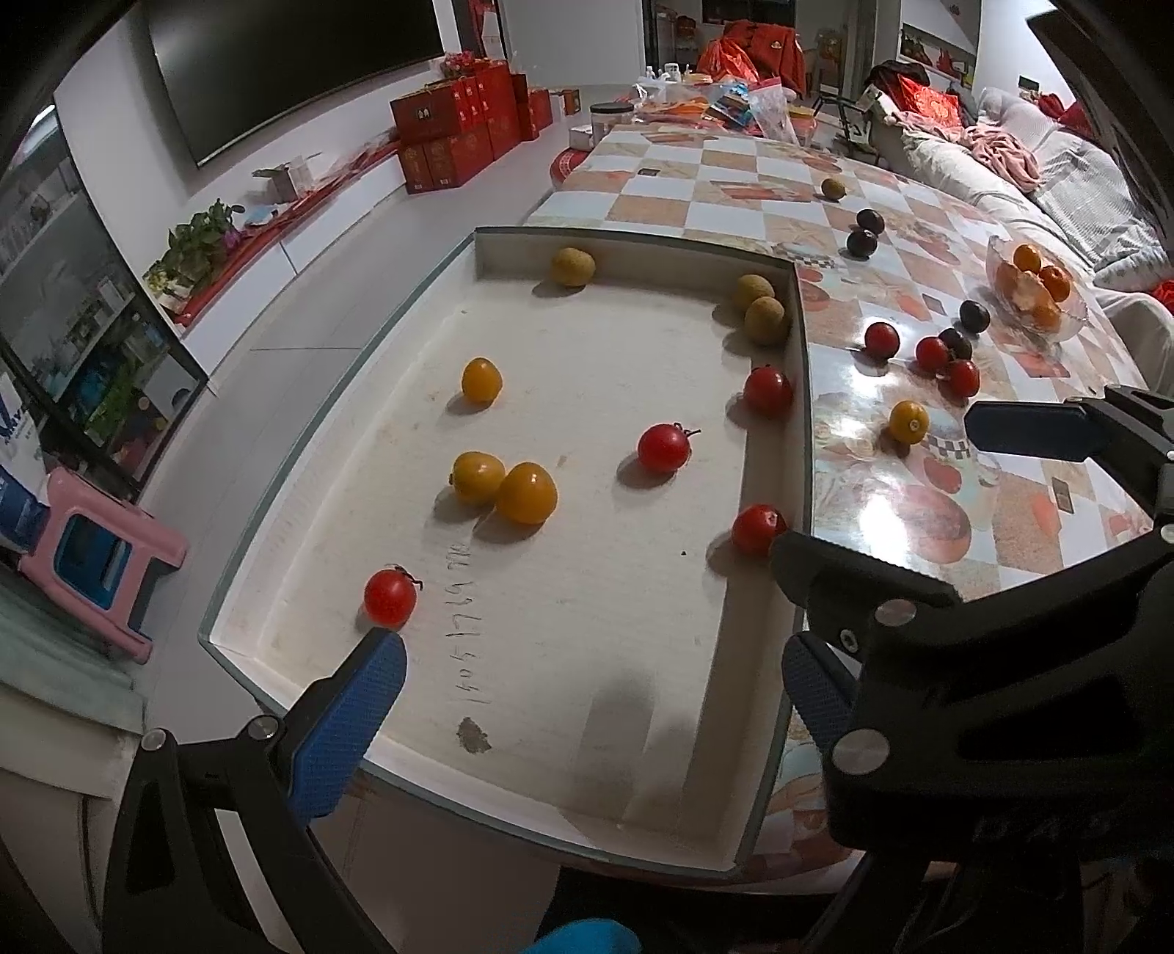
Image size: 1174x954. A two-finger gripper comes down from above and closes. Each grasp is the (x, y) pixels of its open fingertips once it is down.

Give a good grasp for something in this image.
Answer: [[866, 403], [938, 459]]

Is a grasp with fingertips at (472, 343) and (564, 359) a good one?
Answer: No

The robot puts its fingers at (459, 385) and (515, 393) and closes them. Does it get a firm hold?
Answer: Yes

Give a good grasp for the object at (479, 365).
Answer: [[445, 407], [525, 377]]

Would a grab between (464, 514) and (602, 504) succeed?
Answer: Yes

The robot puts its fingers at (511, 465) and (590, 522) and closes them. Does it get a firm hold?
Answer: Yes

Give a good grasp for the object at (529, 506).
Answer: [[476, 527], [586, 487]]

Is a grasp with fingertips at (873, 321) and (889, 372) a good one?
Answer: Yes

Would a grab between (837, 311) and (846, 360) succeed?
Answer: No

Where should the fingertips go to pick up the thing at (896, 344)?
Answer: [[855, 321], [904, 371]]

